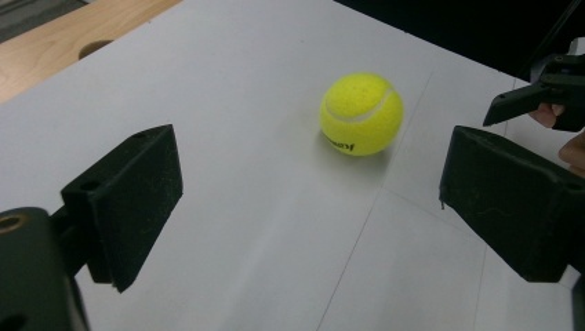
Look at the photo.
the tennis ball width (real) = 62 millimetres.
